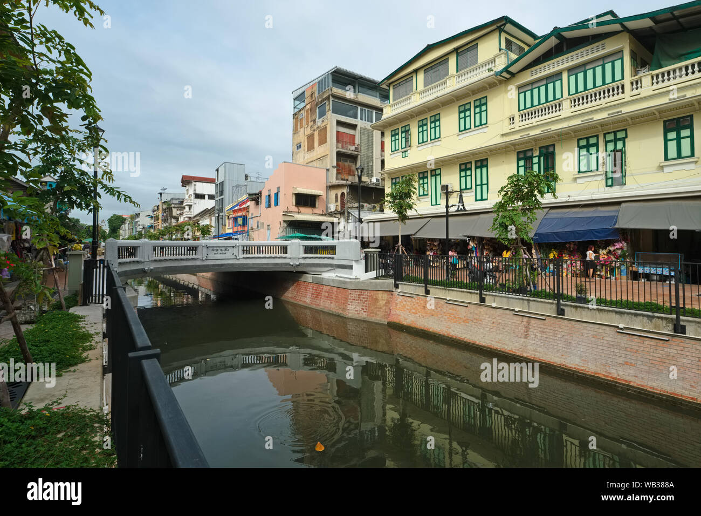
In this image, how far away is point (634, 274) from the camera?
50.2 ft

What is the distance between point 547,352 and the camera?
11602 millimetres

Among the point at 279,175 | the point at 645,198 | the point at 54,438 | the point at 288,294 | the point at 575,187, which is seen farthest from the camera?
the point at 279,175

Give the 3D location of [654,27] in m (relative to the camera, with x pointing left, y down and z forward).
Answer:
(-13.10, -9.91, 16.39)

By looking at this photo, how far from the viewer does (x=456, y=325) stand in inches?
574

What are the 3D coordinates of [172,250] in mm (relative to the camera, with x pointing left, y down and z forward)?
(8730, -358, 18688)

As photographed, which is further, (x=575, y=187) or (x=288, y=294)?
(x=288, y=294)

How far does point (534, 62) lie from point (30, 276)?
76.2 ft

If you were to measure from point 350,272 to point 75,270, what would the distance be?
12.4 meters

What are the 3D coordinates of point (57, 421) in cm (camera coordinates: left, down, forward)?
(338, 188, 439)

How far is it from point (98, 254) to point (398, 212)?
20617 millimetres

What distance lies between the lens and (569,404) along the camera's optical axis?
9.36 metres

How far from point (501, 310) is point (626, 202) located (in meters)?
8.07

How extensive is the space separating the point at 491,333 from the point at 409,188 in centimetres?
976

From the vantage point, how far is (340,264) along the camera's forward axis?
835 inches

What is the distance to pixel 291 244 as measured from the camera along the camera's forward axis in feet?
70.9

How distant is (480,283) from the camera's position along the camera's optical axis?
1373 cm

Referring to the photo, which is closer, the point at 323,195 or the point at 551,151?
the point at 551,151

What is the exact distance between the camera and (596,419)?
8.64 metres

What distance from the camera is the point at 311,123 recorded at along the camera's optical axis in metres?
44.4

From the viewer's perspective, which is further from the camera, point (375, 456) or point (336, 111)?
point (336, 111)

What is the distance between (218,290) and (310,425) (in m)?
25.7
